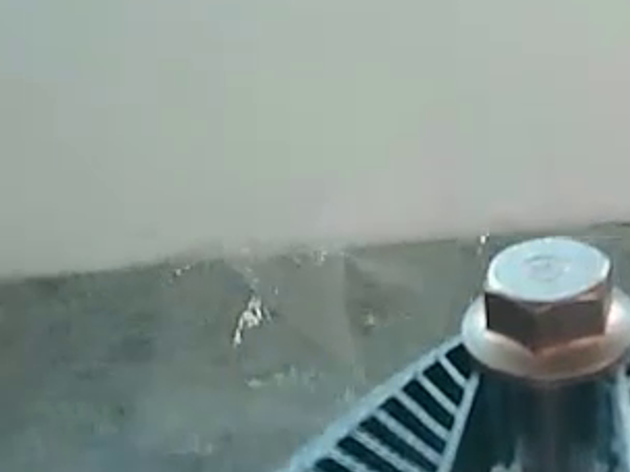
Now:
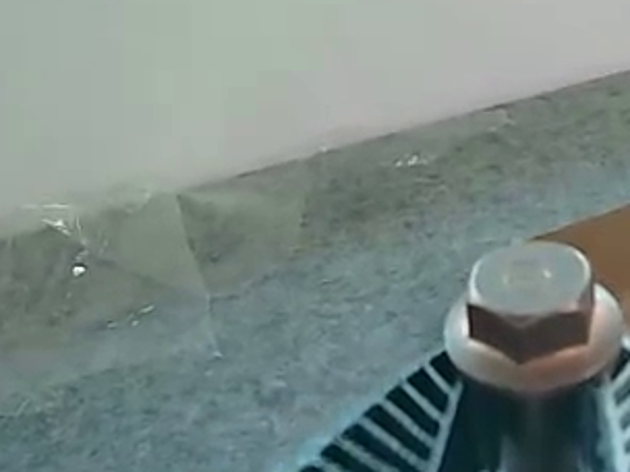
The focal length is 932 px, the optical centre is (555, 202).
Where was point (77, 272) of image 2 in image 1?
[248, 317]
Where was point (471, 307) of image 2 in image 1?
on the gripper
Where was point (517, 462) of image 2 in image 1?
on the gripper
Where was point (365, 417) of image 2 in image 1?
on the gripper
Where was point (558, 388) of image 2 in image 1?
on the gripper
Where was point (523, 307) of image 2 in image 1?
moved
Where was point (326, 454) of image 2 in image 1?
on the gripper
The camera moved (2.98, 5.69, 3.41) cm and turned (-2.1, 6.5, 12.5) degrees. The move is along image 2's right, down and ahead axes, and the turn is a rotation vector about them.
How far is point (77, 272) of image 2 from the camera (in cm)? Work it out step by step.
In image 1: (248, 317)
Lens distortion: small
With the camera's turn undone = (248, 317) rotated by (2.1, -6.5, -12.5) degrees = (159, 365)
Parallax in y = 365 - 272 = 93 px
Pixels from centre = 365 - 202 = 163 px
Depth = (focal length * move down - pixels from centre * move ahead) / parallax = (932 * 5.69 - 163 * 3.41) / 93 = (5303.08 - 555.83) / 93 = 4747.25 / 93 = 51.0 cm
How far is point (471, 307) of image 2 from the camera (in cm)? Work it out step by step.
In image 1: it moves with the camera, so can't triangulate
Depth by eye: about 11.8 cm
